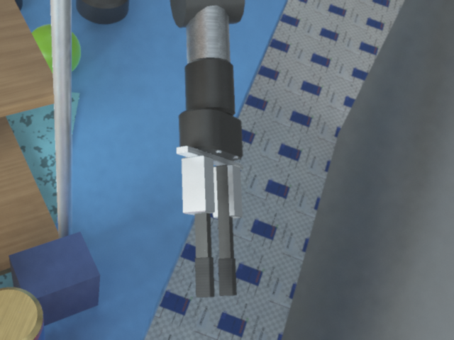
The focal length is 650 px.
> Tell me the distance from the camera to the block at pixel (58, 276).
around 0.59m
> depth from camera for pixel (325, 134)
around 2.08m
> How much distance separates the camera from pixel (237, 337)?
around 1.61m
> What's the distance to pixel (32, 251) from the camera position?
around 0.60m
> Report the depth value at pixel (30, 282).
around 0.59m
> Is it more than 0.62m from the camera to pixel (5, 320)? Return a boolean.
false
